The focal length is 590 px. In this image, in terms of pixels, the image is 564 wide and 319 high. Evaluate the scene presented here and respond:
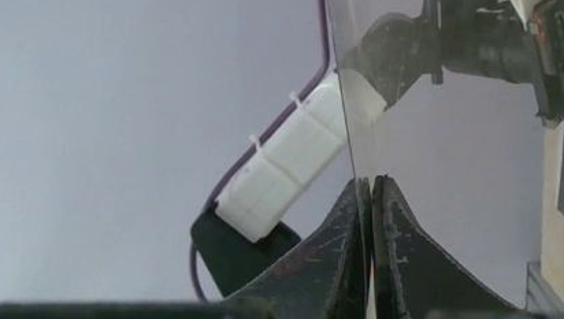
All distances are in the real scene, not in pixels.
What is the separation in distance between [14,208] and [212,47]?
400 millimetres

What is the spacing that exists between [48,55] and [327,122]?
596mm

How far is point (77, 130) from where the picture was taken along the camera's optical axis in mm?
970

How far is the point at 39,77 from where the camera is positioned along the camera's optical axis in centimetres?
96.6

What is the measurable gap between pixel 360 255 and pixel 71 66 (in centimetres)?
93.3

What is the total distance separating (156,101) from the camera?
942mm

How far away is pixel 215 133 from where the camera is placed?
936 mm

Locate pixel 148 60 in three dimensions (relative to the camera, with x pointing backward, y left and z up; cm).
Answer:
(-93.3, 19.7, 15.1)

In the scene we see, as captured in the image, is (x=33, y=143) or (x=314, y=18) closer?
(x=314, y=18)

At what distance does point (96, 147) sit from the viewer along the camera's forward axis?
3.181 ft

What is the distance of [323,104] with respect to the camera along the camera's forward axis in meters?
0.52

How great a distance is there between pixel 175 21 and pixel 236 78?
4.89 inches

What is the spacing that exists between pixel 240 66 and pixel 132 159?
220 mm

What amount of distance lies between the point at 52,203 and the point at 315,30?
19.16 inches

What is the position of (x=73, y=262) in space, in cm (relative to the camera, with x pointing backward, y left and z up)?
(-100.7, 31.6, -15.6)

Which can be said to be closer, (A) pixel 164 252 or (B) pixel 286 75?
(B) pixel 286 75

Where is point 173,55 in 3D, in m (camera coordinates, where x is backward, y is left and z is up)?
(-0.926, 0.160, 0.159)

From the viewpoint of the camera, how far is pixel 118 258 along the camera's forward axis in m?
0.99

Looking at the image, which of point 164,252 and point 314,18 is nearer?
point 314,18

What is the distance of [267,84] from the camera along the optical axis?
2.987 feet

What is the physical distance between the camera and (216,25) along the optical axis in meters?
0.91
